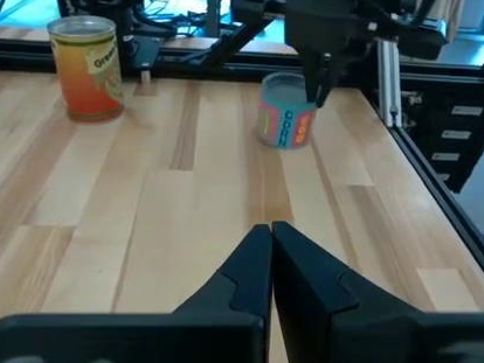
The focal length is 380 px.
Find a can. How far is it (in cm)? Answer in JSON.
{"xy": [83, 34], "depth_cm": 37.3}
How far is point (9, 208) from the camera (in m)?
0.311
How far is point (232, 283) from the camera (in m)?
0.069
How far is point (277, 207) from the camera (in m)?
0.336
